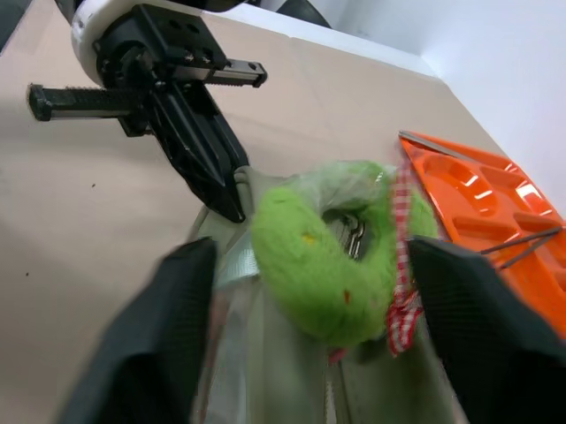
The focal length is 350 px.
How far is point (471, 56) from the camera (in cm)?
71.3
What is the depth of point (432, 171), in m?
0.518
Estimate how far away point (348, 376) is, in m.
0.115
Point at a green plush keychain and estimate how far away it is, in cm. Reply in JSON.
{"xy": [337, 296], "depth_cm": 8.4}
